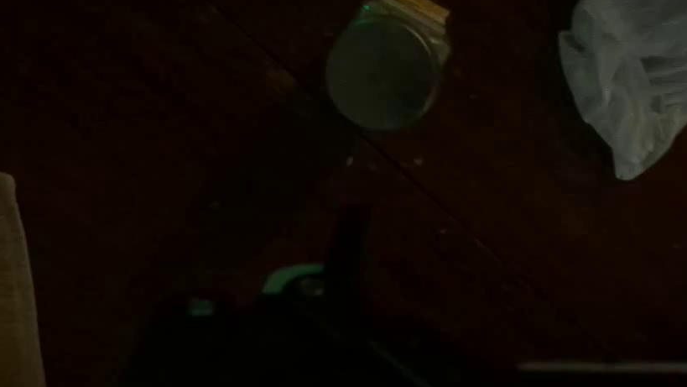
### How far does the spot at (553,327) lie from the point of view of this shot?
38.2 centimeters.

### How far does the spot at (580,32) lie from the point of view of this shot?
29.2 centimeters.

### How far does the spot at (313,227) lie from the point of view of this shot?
38.1 centimeters.

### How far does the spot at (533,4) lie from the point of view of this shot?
30.4 centimeters.

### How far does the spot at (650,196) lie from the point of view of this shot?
33.6 centimeters.

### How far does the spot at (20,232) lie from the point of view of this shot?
41.3 centimeters.

